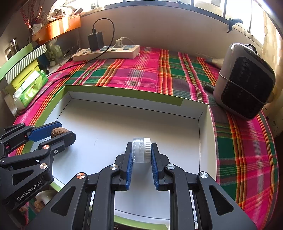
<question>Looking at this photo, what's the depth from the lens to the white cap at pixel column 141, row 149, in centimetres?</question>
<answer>about 10.5 cm</answer>
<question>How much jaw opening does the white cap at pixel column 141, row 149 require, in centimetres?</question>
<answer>about 1.8 cm</answer>
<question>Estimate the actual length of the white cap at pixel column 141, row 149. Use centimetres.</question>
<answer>about 2.6 cm</answer>
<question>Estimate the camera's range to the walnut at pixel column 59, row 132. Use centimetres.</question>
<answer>about 11.2 cm</answer>
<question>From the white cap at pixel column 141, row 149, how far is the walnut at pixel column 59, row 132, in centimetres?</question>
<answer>about 10.7 cm</answer>
